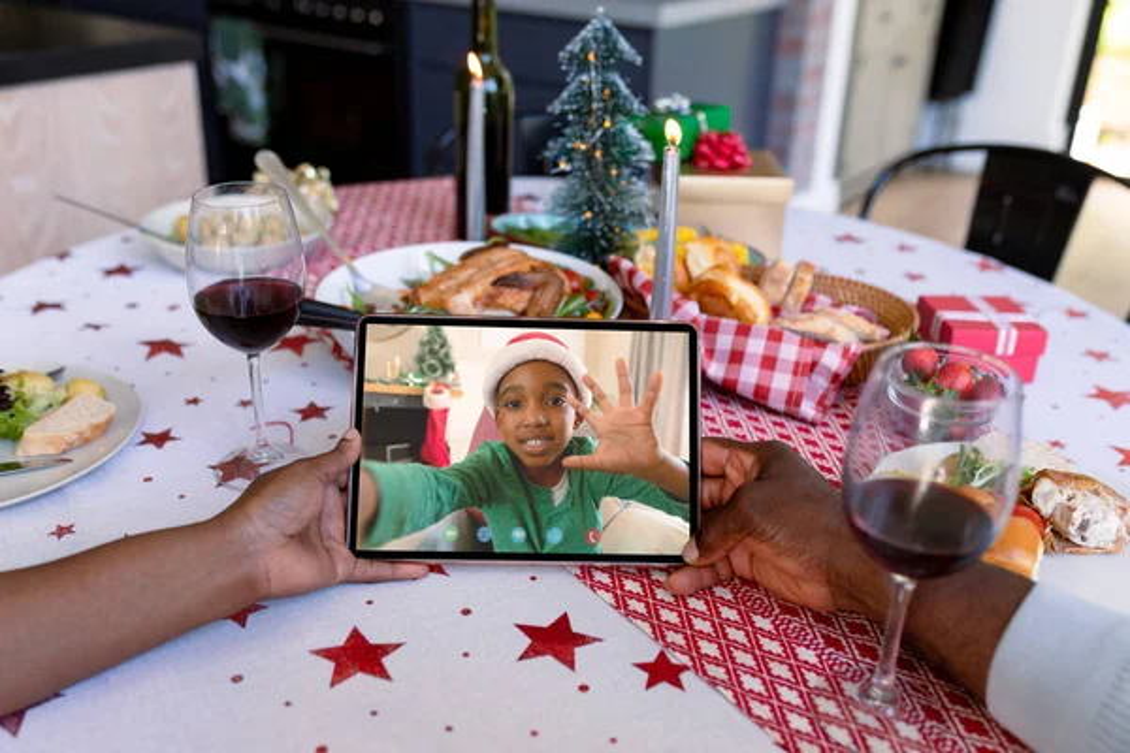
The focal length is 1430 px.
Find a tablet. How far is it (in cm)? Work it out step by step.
Location: (526, 439)
Edges: (364, 439), (695, 439)
Size in pixels = 695 − 364 = 331 px
Actual size ≈ 23.8 cm
Distance = focal length × actual size / size in pixels = 1430 × 23.8 / 331 = 102.8 cm
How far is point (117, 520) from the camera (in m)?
1.061
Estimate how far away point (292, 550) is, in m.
0.980
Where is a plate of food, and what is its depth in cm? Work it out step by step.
Location: (481, 283)
Edges: (322, 279), (616, 287)
Size in pixels = √((616 − 322)² + (287 − 279)²) = 294 px
Actual size ≈ 27.3 cm
Distance = focal length × actual size / size in pixels = 1430 × 27.3 / 294 = 132.8 cm
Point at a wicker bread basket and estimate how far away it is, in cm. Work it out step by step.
Location: (848, 296)
Edges: (626, 292), (916, 322)
Size in pixels = √((916 − 626)² + (322 − 292)²) = 292 px
Actual size ≈ 27.1 cm
Distance = focal length × actual size / size in pixels = 1430 × 27.1 / 292 = 132.7 cm
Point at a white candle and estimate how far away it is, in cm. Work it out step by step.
Location: (667, 224)
Edges: (660, 320), (673, 119)
Size in pixels = √((673 − 660)² + (320 − 119)²) = 201 px
Actual size ≈ 16.6 cm
Distance = focal length × actual size / size in pixels = 1430 × 16.6 / 201 = 118.1 cm
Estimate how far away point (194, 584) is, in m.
0.948
